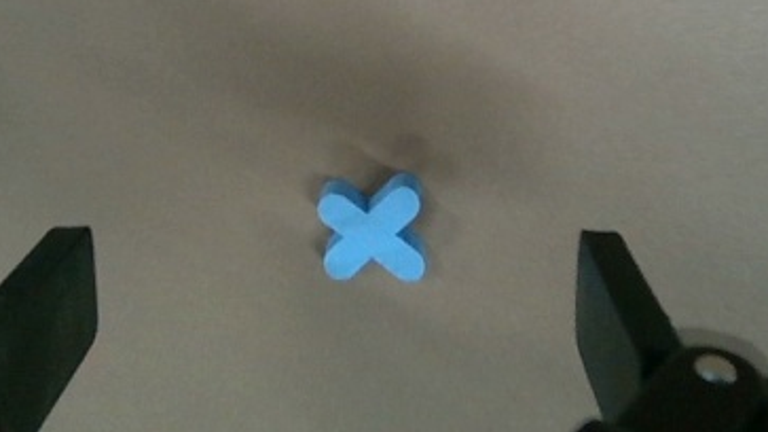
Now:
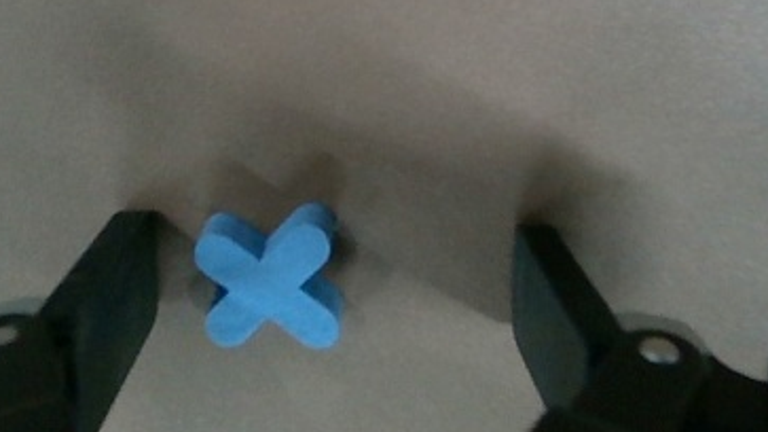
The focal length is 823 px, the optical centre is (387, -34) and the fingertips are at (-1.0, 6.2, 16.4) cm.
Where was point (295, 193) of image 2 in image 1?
[393, 163]
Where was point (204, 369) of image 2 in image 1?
[322, 297]
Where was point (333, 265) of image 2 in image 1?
[421, 218]
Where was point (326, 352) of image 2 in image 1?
[416, 284]
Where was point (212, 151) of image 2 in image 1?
[327, 133]
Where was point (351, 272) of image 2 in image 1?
[435, 223]
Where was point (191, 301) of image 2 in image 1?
[312, 245]
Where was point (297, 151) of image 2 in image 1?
[392, 133]
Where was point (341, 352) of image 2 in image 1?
[428, 284]
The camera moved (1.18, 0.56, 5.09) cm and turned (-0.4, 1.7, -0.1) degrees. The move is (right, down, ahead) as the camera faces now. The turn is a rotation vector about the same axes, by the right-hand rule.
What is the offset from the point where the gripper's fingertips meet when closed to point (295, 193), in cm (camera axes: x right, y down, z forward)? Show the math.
Same point in image 1: (393, 163)
Lens distortion: small
With the camera's turn undone = (393, 163) rotated by (0.4, -1.7, 0.1) degrees = (368, 157)
Shift in x = 368 - 295 = 73 px
Pixels from centre = 368 - 387 = -19 px
Depth = (focal length × move right - pixels from centre × move ahead) / shift = (823 × 1.18 - (-19) × 5.09) / 73 = (971.14 - (-96.71)) / 73 = 1067.85 / 73 = 14.6 cm
Right of the camera = (x - centre x) × depth / focal length = (295 - 387) × 14.6 / 823 = -1.6 cm
Down from the camera = (y - centre y) × depth / focal length = (193 - (-34)) × 14.6 / 823 = 4.0 cm
Offset = (right, down, depth) - fingertips = (-1.6, 4.0, 14.6) - (-1.0, 6.2, 16.4) = (-0.6, -2.2, -1.8) cm
Between the fingers? no
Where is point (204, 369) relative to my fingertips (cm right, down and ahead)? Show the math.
Same point in image 1: (322, 297)
Lens distortion: small
With the camera's turn undone = (322, 297) rotated by (0.4, -1.7, 0.1) degrees = (297, 291)
Shift in x = 297 - 204 = 93 px
Pixels from centre = 297 - 387 = -90 px
Depth = (focal length × move right - pixels from centre × move ahead) / shift = (823 × 1.18 - (-90) × 5.09) / 93 = (971.14 - (-458.1)) / 93 = 1429.24 / 93 = 15.4 cm
Right of the camera = (x - centre x) × depth / focal length = (204 - 387) × 15.4 / 823 = -3.4 cm
Down from the camera = (y - centre y) × depth / focal length = (369 - (-34)) × 15.4 / 823 = 7.5 cm
Offset = (right, down, depth) - fingertips = (-3.4, 7.5, 15.4) - (-1.0, 6.2, 16.4) = (-2.4, 1.3, -1.0) cm
Between the fingers? maybe
